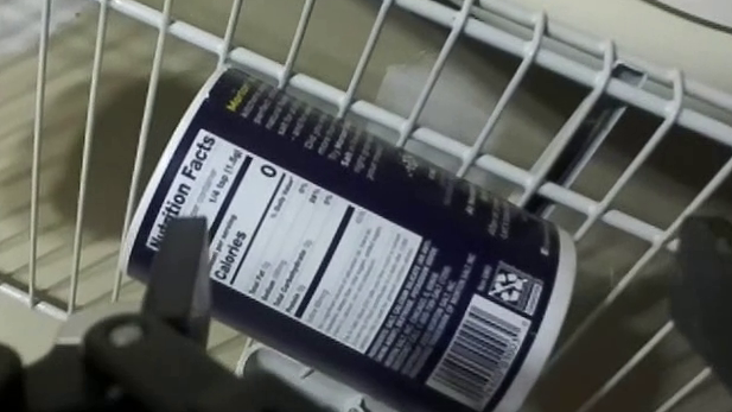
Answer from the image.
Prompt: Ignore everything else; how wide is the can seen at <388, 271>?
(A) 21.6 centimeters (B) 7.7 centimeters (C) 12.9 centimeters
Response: B

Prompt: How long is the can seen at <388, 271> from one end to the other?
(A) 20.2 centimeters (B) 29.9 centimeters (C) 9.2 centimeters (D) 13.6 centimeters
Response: D

